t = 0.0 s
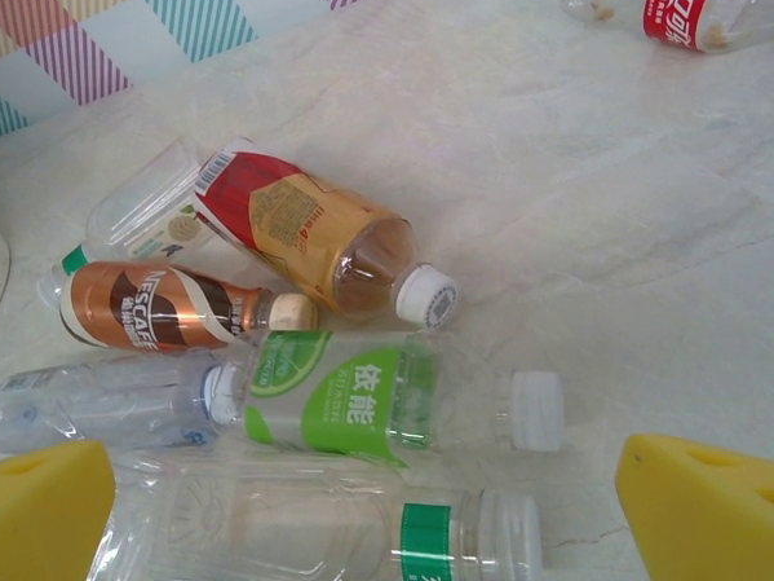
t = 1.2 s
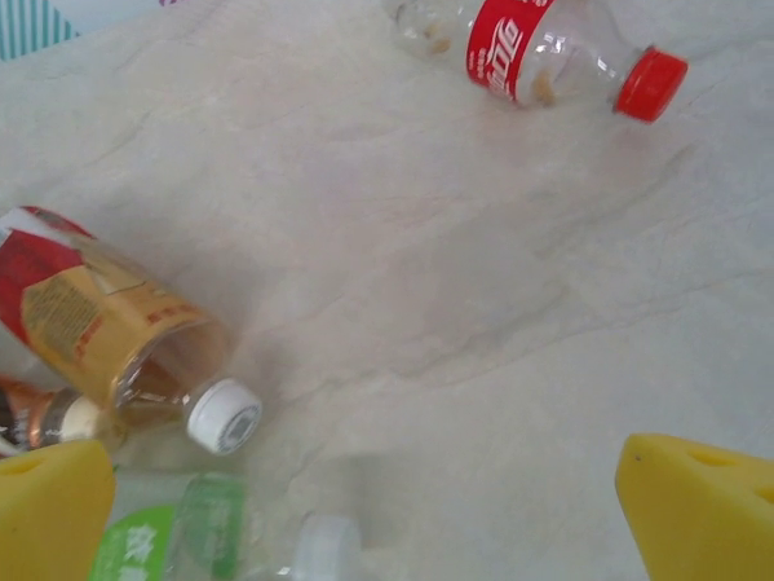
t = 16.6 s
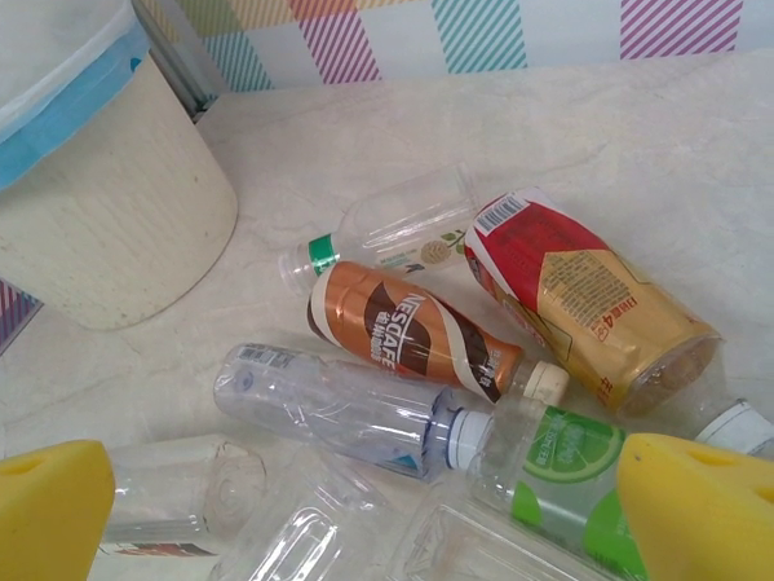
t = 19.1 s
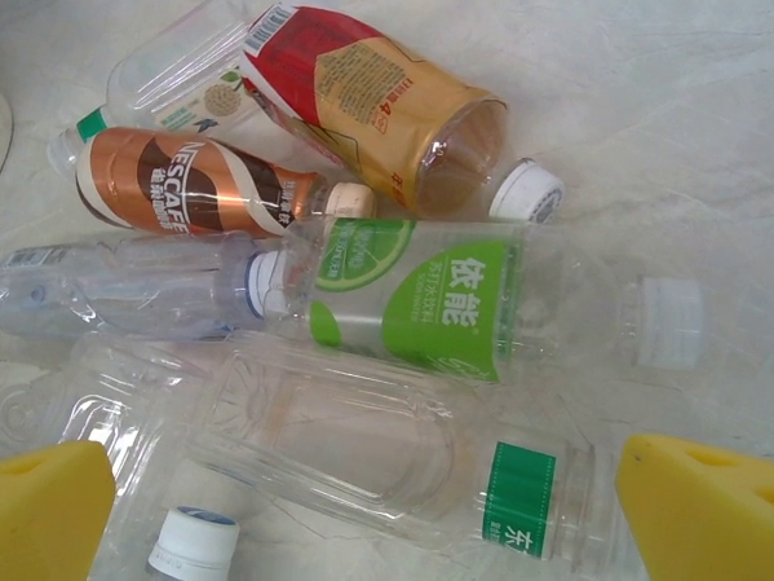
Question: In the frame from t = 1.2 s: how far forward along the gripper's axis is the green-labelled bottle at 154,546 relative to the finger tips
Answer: Looks like 0.057 metres.

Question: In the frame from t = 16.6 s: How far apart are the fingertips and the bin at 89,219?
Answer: My estimate: 0.374 metres.

